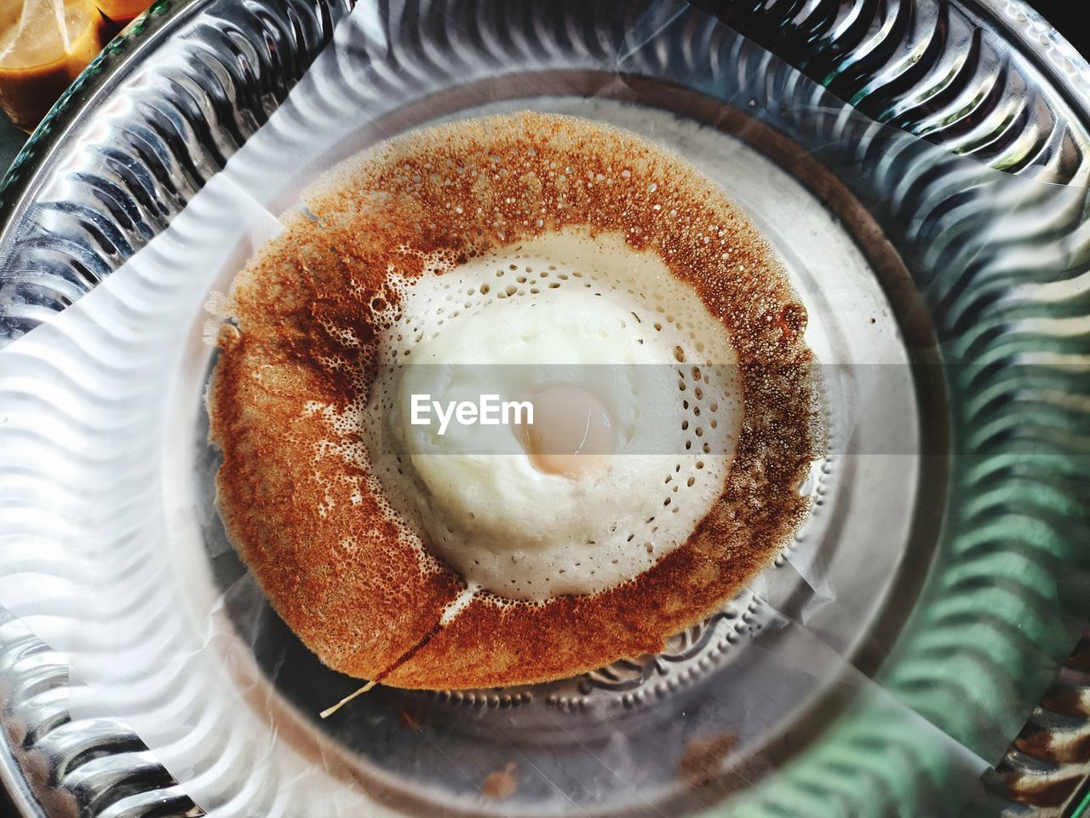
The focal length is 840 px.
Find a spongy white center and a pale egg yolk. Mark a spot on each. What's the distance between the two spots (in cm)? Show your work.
Spongy white center: pixel (529, 354), depth ~ 21.9 cm
Pale egg yolk: pixel (568, 432), depth ~ 21.6 cm
Gap in the image plane ~ 2.3 cm
Depth gap = 21.9 - 21.6 = 0.3 cm
Distance = sqrt(gap in the image plane**2 + depth gap**2) = sqrt(2.3**2 + 0.3**2) = 2.3 cm
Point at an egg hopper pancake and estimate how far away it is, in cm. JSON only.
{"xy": [335, 366], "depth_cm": 23.6}
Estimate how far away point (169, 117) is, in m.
0.226
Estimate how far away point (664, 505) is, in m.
0.227
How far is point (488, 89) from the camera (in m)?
0.255
